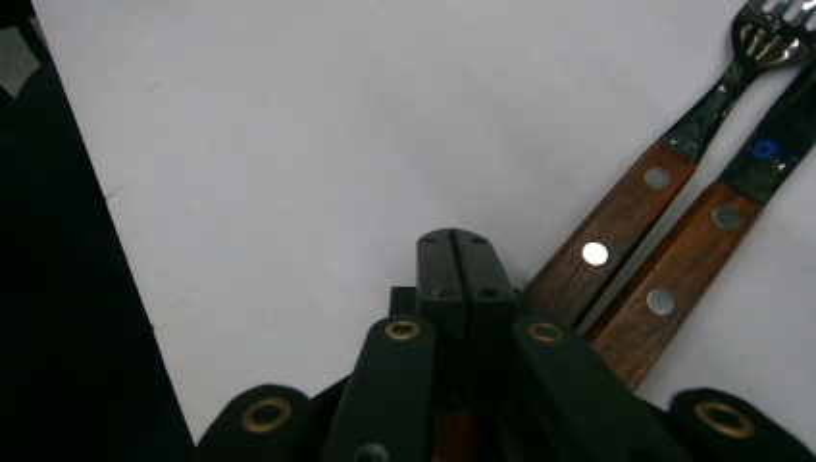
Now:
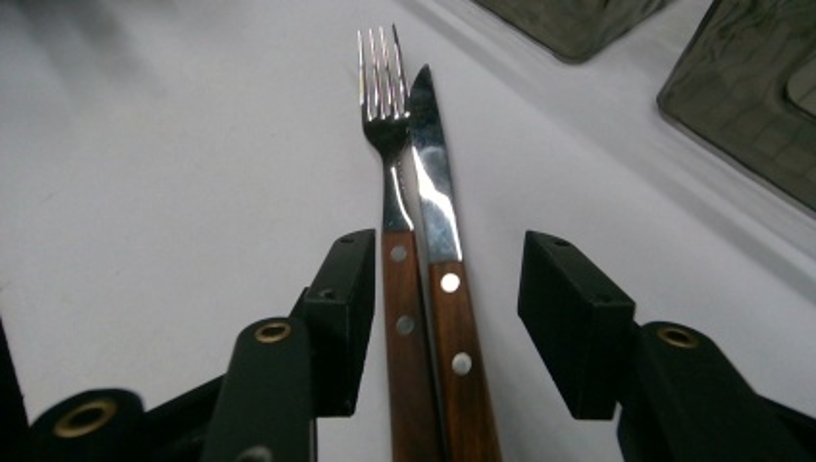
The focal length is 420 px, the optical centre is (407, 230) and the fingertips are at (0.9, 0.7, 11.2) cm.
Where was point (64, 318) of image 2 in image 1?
[190, 235]
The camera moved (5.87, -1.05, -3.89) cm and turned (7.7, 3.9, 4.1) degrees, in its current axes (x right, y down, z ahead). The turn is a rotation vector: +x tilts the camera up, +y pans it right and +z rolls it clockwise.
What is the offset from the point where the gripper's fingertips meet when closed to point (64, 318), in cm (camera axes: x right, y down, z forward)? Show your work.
In image 1: (190, 235)
Lens distortion: small
With the camera's turn undone = (190, 235) rotated by (-7.7, -3.9, -4.1) degrees = (152, 311)
Disparity in x = 152 - 64 = 88 px
Pixels from centre = 152 - 407 = -255 px
Depth = (focal length * move right - pixels from centre * move ahead) / disparity = (420 * 5.87 - (-255) * (-3.89)) / 88 = (2465.4 - 991.95) / 88 = 1473.45 / 88 = 16.7 cm
Right of the camera ~ -13.8 cm
Down from the camera ~ 3.5 cm
Offset = (right, down, depth) - fingertips = (-13.8, 3.5, 16.7) - (0.9, 0.7, 11.2) = (-14.7, 2.8, 5.5) cm
Would the fingertips close on that exact spot? no
